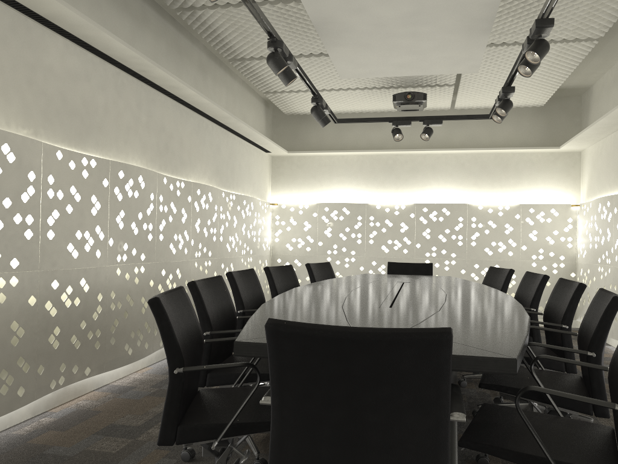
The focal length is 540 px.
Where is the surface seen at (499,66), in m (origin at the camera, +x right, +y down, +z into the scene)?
(1.66, -1.44, 4.68)

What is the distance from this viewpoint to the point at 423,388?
3.81 feet

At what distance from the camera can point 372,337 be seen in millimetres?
1127

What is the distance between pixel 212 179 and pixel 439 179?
2881mm

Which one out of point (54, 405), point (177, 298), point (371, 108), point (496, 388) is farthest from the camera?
point (371, 108)

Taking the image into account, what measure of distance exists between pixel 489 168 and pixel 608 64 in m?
1.68

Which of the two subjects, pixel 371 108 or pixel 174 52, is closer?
pixel 174 52

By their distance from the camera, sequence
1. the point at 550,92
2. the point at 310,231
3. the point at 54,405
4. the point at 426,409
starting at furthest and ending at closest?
the point at 310,231 > the point at 550,92 > the point at 54,405 > the point at 426,409

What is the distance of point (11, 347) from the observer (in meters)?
2.53

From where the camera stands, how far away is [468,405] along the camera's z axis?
310 centimetres

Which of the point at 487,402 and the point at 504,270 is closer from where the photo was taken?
the point at 487,402

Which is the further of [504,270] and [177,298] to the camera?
[504,270]

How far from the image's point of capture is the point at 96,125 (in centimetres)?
326

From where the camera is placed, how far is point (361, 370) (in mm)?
1162

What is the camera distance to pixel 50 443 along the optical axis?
7.93 feet

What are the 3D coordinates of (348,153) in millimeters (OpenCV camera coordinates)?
(488, -965, 6607)

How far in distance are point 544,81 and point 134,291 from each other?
164 inches

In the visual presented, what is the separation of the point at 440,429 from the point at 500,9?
320 centimetres

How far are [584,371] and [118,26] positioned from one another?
3.30m

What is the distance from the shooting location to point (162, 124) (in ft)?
13.3

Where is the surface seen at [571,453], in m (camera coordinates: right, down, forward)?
(0.70, 0.59, 1.43)

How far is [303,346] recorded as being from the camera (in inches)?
46.6

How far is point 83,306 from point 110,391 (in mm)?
583
